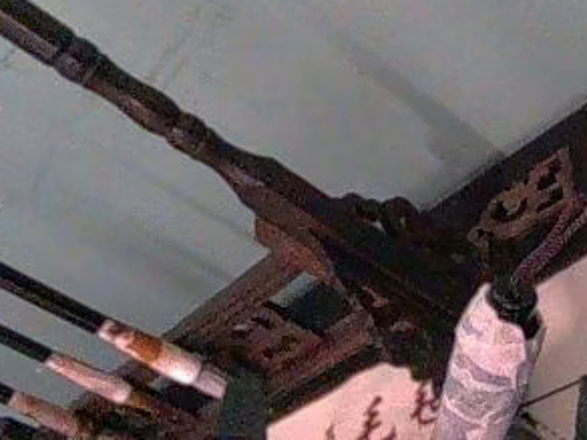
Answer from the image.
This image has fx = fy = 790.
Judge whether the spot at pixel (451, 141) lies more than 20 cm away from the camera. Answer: Yep.
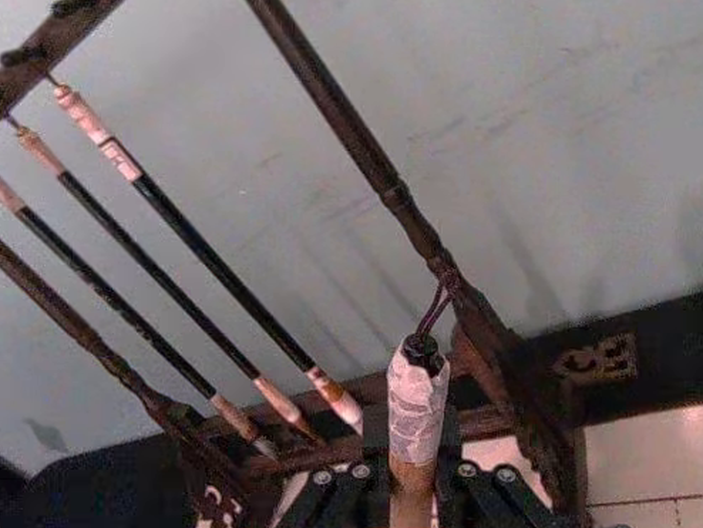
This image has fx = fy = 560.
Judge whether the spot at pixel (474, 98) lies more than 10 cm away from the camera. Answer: Yep.
